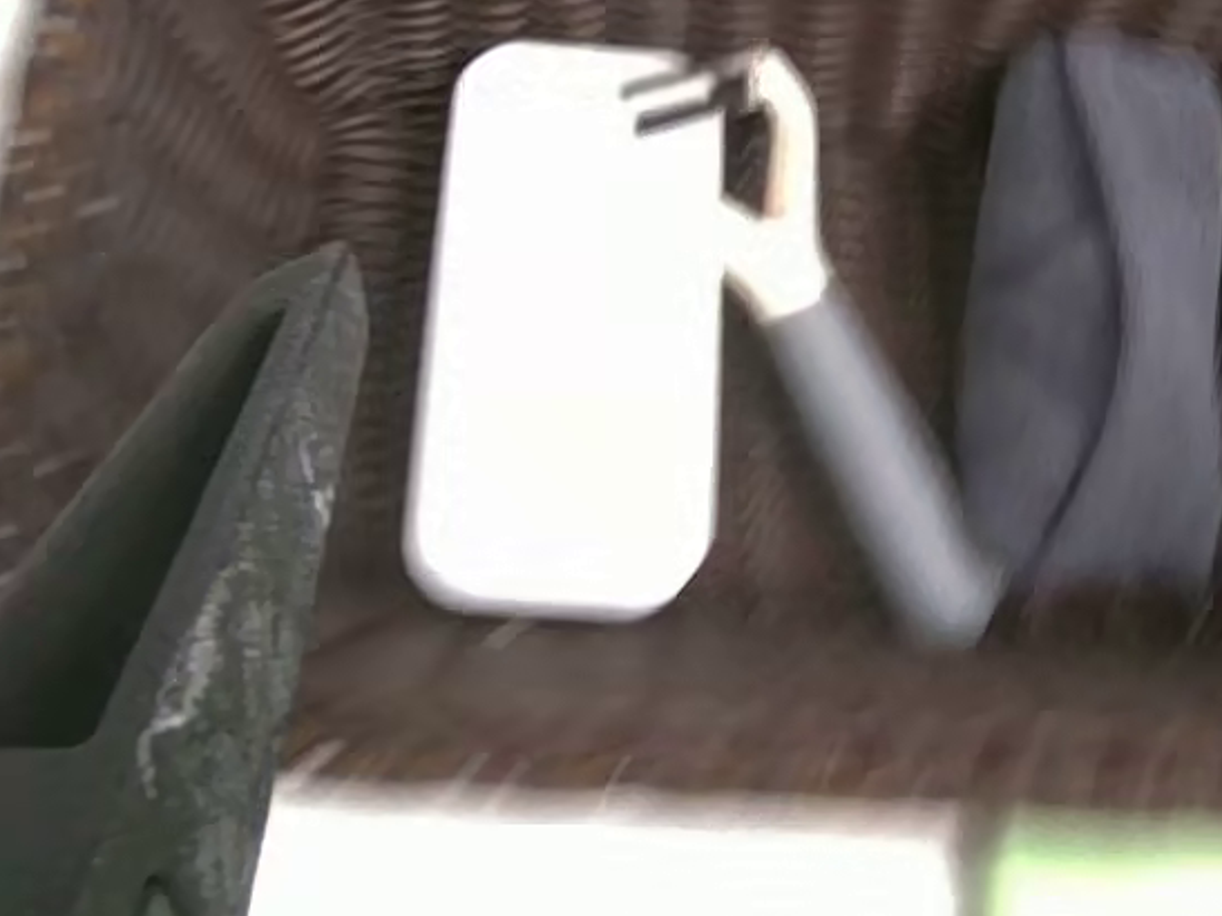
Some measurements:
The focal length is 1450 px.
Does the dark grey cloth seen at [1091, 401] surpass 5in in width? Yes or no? No
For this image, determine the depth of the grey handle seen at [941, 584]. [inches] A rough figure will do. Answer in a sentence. The grey handle seen at [941, 584] is at a depth of 13in.
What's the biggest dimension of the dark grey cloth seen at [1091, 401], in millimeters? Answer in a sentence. Tip to tip, the dark grey cloth seen at [1091, 401] measures about 123mm.
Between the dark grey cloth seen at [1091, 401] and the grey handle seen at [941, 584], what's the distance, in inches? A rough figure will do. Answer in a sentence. In the real scene, the dark grey cloth seen at [1091, 401] and the grey handle seen at [941, 584] are separated by 2in, point to point.
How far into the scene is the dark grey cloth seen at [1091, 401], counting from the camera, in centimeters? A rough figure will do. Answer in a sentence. Looking through the camera, the dark grey cloth seen at [1091, 401] is about 30cm away.
